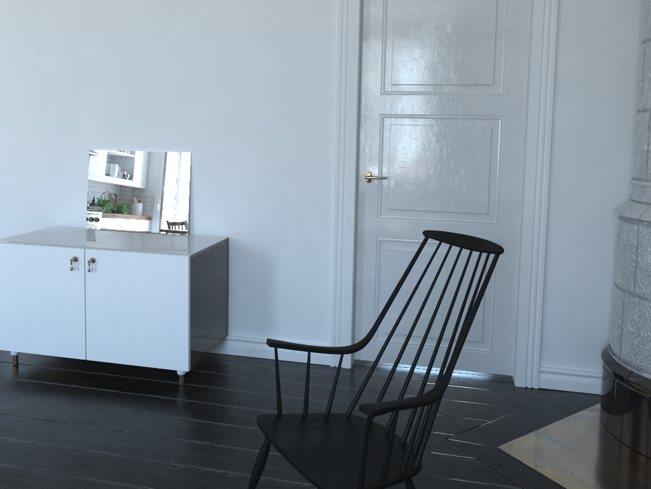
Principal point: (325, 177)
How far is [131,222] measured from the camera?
3.50 metres

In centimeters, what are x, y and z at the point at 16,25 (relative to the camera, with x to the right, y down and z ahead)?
(-200, -99, 362)

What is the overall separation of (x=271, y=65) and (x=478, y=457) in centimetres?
228

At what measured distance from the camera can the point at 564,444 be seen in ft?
8.26

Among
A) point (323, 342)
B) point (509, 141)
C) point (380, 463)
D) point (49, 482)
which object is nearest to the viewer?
point (380, 463)

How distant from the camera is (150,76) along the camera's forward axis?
11.3 feet

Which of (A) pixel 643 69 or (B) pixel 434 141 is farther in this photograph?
(B) pixel 434 141

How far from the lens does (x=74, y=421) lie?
8.64 feet

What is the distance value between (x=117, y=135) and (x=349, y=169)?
59.1 inches

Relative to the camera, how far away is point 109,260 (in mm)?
2972

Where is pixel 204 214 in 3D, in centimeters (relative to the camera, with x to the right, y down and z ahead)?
(-75, 23, 345)

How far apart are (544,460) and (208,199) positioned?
2.23 m

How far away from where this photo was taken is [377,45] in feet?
10.5

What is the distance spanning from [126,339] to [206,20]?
6.13 feet

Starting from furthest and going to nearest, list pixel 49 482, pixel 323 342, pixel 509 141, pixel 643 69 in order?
1. pixel 323 342
2. pixel 509 141
3. pixel 643 69
4. pixel 49 482

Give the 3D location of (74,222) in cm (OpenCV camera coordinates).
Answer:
(-163, 29, 364)

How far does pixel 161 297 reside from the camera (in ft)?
9.59

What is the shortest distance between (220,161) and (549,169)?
1877 mm

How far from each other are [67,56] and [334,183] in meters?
1.89

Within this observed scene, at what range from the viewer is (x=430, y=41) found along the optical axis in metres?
3.14

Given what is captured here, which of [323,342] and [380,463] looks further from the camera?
[323,342]

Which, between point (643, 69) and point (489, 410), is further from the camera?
point (489, 410)

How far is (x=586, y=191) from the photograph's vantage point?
9.78ft
